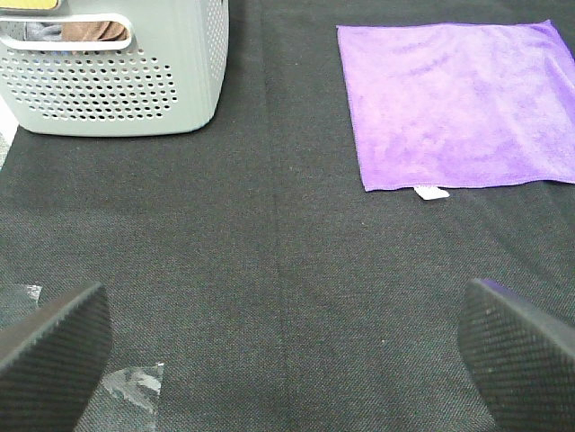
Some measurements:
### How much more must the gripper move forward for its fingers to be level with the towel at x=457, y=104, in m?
About 0.364 m.

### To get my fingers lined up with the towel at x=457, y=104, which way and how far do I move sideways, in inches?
Right: 7.2 in.

